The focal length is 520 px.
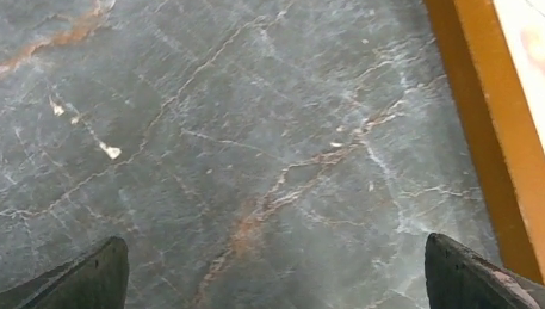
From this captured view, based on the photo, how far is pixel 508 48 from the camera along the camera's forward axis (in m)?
0.219

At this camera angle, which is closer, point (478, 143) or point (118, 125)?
point (118, 125)

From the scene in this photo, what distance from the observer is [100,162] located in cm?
18.4

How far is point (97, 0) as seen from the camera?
205 millimetres

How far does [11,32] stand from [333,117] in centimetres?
12.6

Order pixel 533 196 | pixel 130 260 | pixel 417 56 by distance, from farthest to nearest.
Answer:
pixel 417 56, pixel 533 196, pixel 130 260

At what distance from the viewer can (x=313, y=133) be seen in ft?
0.676

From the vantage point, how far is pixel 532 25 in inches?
9.24

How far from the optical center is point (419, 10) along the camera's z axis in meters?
0.238

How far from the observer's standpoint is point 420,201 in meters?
0.207

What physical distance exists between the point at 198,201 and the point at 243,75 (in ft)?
0.179

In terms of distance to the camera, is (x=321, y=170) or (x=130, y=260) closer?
(x=130, y=260)

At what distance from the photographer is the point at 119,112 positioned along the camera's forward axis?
0.192 m

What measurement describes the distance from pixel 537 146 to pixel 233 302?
0.447 feet

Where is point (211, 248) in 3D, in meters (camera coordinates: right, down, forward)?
(-0.022, 0.034, 0.183)

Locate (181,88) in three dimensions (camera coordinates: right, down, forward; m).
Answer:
(-0.035, -0.025, 0.200)

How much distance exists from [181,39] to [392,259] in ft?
0.390

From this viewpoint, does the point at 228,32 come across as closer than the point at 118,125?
No

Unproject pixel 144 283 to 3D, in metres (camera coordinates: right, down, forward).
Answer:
(-0.043, 0.044, 0.174)

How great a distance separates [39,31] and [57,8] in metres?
0.012

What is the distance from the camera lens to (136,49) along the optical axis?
0.201m

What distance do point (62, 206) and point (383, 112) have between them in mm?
130

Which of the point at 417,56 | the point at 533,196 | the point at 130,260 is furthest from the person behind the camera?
the point at 417,56
